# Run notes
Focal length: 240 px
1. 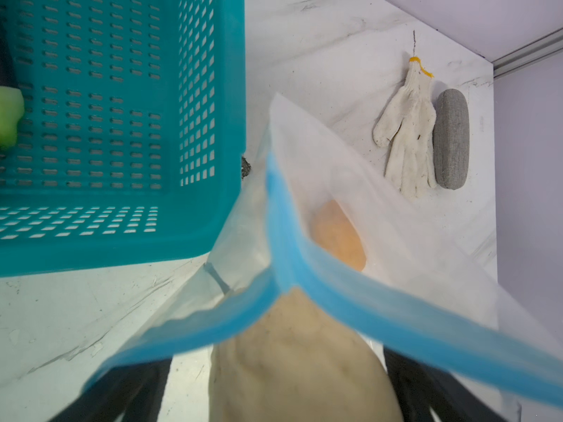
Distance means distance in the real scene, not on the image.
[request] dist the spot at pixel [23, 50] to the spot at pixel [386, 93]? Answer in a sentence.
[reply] The Euclidean distance from the spot at pixel [23, 50] to the spot at pixel [386, 93] measures 419 mm.
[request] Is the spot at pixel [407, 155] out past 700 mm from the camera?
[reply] No
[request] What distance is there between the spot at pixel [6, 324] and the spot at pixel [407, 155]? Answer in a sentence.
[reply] The 3D distance between the spot at pixel [6, 324] and the spot at pixel [407, 155] comes to 490 mm.
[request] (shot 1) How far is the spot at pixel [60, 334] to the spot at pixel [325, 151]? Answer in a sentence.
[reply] The spot at pixel [60, 334] and the spot at pixel [325, 151] are 319 mm apart.
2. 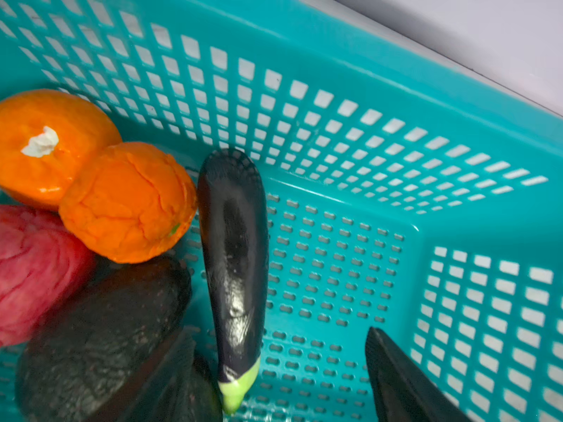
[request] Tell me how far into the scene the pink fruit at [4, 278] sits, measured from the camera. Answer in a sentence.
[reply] Relative to the camera, the pink fruit at [4, 278] sits at a depth of 102 mm.
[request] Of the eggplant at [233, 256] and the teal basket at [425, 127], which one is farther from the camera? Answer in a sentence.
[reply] Ranking the teal basket at [425, 127] and the eggplant at [233, 256] by depth, the farther comes out as the eggplant.
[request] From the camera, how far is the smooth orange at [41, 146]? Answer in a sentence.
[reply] From where the picture was taken, the smooth orange at [41, 146] is about 117 mm away.
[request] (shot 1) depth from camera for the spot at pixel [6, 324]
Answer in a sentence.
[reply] Seen from the camera, the spot at pixel [6, 324] lies at a depth of 183 mm.
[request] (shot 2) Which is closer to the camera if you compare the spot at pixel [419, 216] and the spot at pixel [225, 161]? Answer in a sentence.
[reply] Comparing the spot at pixel [419, 216] and the spot at pixel [225, 161], the smaller distance from the camera belongs to the spot at pixel [225, 161].
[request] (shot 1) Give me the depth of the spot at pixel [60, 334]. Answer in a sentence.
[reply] Seen from the camera, the spot at pixel [60, 334] lies at a depth of 197 mm.
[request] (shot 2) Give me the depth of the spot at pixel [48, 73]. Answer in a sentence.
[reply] The distance between the lens and the spot at pixel [48, 73] is 125 mm.
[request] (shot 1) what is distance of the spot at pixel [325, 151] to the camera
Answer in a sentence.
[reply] The z-distance from the camera to the spot at pixel [325, 151] is 319 mm.
